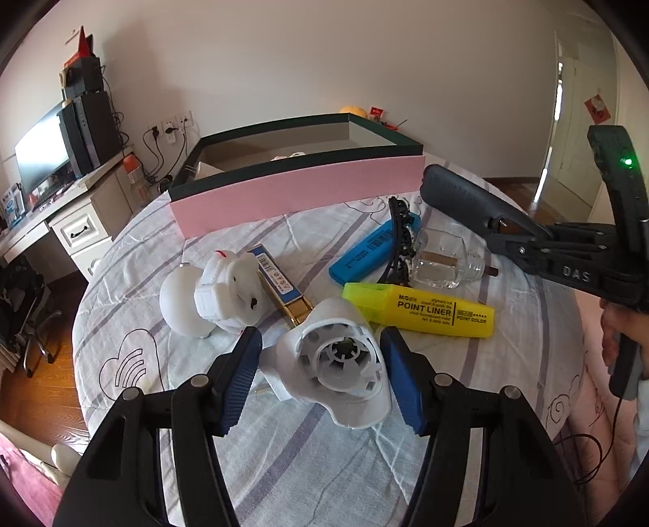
**Would a ruler show the blue case @ x=372, y=251 as wider than 1.3 cm?**
Yep

